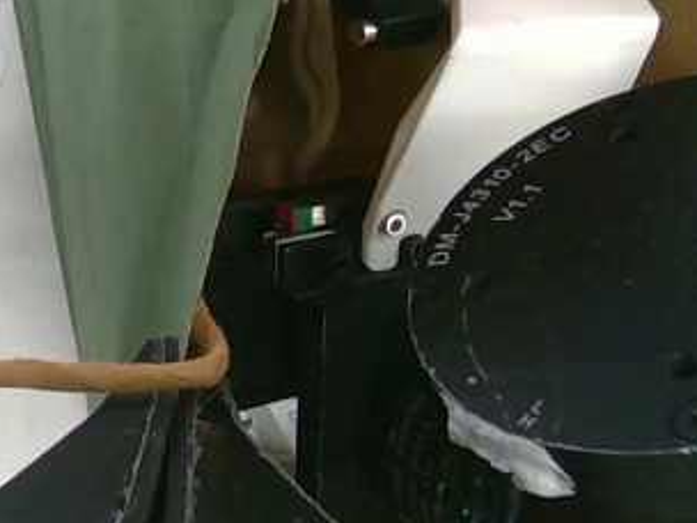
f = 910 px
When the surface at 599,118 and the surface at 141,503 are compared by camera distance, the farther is the surface at 599,118.
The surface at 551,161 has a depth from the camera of 13 cm.
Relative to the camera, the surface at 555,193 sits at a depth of 13 cm.
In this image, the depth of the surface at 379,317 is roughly 19 cm.
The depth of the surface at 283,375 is 21 cm.
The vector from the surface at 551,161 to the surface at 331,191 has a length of 7 cm.
